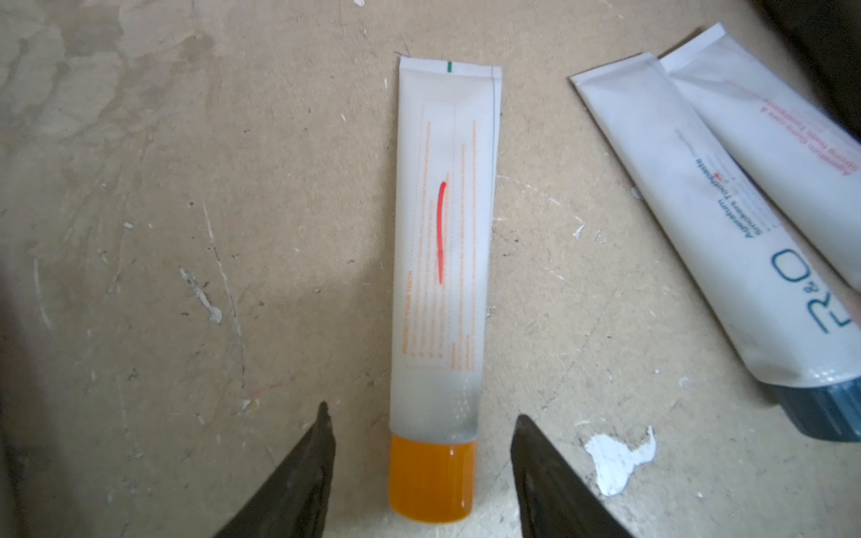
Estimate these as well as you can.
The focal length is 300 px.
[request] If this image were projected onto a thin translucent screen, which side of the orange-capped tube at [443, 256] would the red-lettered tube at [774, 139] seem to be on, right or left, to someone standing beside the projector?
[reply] Right
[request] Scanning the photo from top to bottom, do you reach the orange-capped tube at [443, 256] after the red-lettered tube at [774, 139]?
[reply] Yes
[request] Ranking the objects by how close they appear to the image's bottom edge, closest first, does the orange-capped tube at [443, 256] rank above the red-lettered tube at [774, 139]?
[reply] Yes
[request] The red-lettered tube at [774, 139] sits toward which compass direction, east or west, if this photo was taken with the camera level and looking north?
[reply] East
